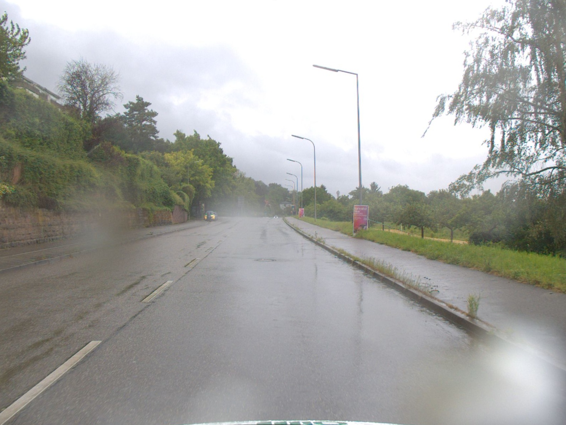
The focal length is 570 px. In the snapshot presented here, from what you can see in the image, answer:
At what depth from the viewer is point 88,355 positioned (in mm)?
6076

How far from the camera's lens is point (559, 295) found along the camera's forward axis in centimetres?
940

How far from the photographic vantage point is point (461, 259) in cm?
1472

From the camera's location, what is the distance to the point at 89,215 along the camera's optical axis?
31169mm

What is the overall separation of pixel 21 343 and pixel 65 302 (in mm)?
2791

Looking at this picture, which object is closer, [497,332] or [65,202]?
[497,332]

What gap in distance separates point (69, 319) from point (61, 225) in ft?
65.2

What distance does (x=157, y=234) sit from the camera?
35.0m

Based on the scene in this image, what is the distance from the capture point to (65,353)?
20.2 feet

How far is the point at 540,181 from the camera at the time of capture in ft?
73.1

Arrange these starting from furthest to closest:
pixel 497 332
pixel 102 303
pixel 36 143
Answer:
pixel 36 143, pixel 102 303, pixel 497 332

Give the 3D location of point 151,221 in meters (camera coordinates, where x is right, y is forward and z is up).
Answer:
(-11.01, 47.46, -0.70)

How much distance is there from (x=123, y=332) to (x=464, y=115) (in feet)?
62.9

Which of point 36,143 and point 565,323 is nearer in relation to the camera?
point 565,323

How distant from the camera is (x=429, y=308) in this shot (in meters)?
9.62

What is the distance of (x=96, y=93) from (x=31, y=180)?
13389mm

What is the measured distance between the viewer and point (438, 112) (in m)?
24.0

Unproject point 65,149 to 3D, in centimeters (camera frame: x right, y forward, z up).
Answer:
(-1200, 3131, 328)

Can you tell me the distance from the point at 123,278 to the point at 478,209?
86.5 feet

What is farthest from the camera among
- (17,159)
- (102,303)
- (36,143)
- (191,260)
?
(36,143)

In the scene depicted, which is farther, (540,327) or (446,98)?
(446,98)

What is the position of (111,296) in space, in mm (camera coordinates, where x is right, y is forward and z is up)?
(-3116, 10327, -1449)

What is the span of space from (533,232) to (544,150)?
3.92m
